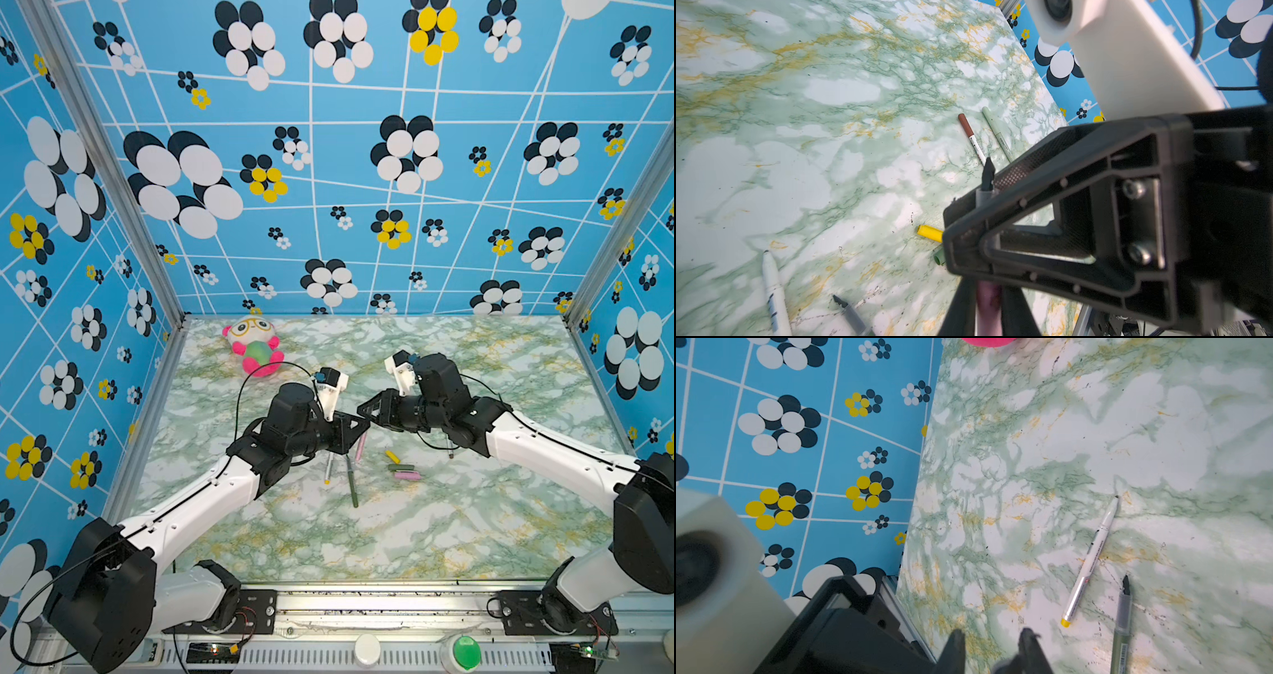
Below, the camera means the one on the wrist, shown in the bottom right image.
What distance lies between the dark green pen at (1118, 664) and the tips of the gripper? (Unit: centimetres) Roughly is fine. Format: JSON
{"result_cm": 19}
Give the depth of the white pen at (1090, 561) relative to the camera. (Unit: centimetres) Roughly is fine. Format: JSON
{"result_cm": 25}
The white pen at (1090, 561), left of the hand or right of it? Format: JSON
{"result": "right"}
